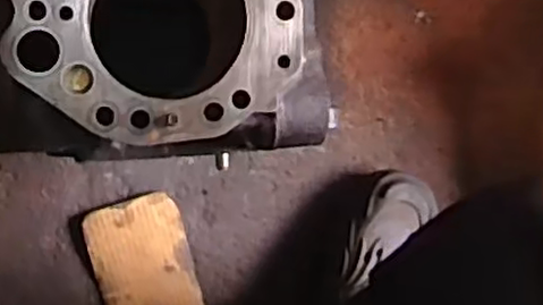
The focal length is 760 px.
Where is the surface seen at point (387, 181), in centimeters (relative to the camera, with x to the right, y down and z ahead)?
(11.3, 3.0, 77.6)

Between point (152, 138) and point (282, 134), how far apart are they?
0.272 ft

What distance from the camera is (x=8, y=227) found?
742 millimetres

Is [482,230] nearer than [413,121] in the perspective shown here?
Yes

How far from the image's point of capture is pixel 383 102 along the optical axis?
0.804 meters

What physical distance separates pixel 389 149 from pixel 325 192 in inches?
3.13

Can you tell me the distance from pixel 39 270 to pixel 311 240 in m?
0.283

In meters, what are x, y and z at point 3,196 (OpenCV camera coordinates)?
(-0.269, 0.045, 0.738)

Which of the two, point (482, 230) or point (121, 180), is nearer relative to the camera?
point (482, 230)

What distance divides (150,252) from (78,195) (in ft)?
0.305

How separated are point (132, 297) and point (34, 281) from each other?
10.1 cm

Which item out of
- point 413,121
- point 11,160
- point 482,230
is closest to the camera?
point 482,230

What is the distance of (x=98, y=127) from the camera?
0.450 m

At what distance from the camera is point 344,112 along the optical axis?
80.6 centimetres

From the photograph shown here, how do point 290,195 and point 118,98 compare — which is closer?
point 118,98

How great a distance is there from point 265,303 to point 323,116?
0.365m

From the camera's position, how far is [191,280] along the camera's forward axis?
2.546 ft

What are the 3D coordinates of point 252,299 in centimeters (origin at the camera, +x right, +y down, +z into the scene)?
(-2.1, 15.5, 80.0)

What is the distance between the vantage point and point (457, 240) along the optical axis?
1.416 feet

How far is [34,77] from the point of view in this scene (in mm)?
441

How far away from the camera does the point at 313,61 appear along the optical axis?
1.635ft

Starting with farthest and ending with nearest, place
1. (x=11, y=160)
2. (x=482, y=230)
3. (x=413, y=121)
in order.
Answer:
1. (x=413, y=121)
2. (x=11, y=160)
3. (x=482, y=230)

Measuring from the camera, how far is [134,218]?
0.753 metres
